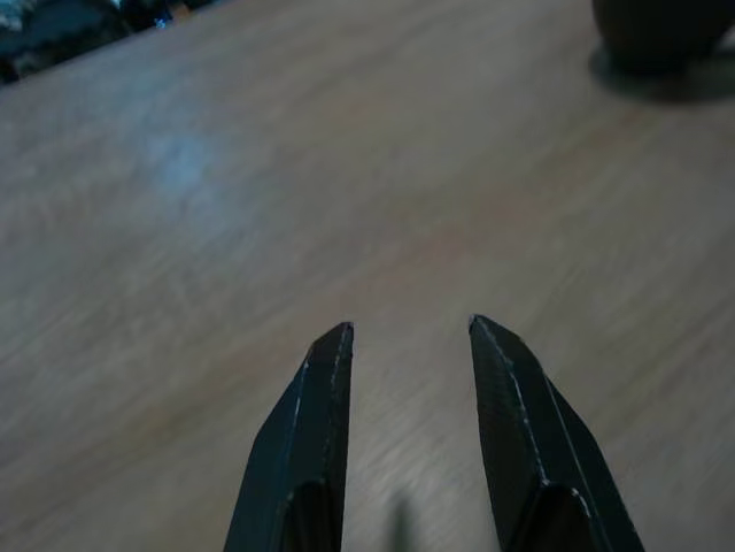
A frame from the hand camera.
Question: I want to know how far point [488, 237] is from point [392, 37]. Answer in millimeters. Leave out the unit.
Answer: 209

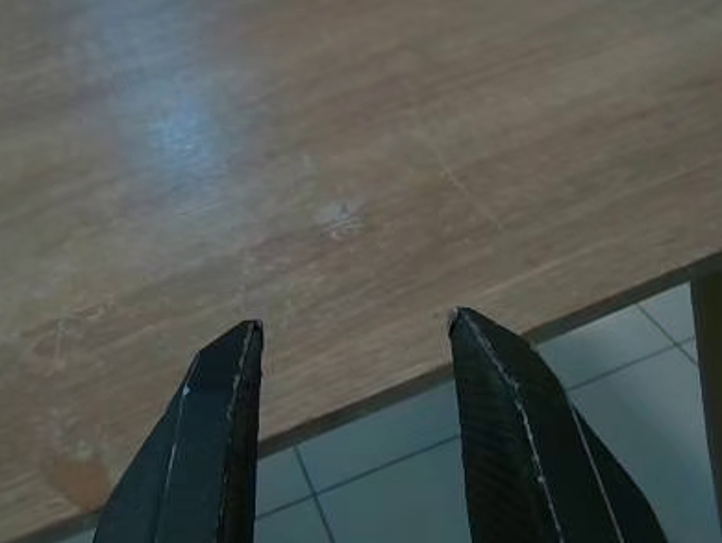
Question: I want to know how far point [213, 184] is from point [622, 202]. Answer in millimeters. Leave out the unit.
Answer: 136

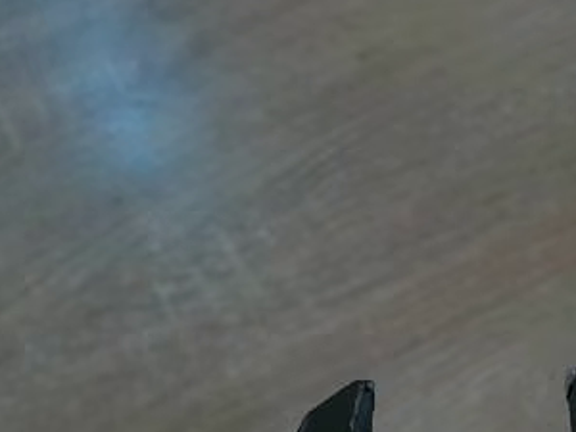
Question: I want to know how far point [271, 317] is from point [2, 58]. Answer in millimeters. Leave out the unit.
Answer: 198

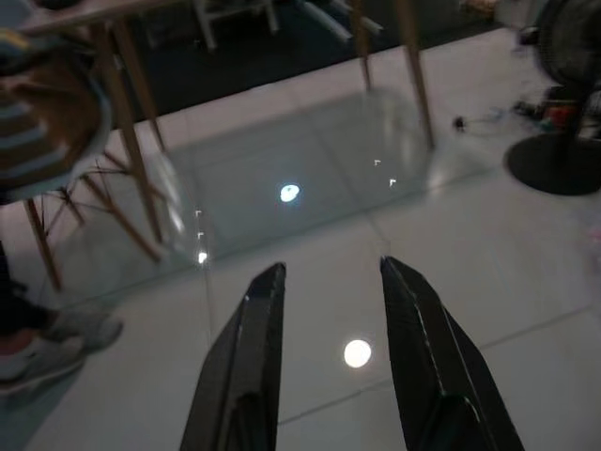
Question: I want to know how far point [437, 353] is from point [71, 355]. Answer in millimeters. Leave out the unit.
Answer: 1098

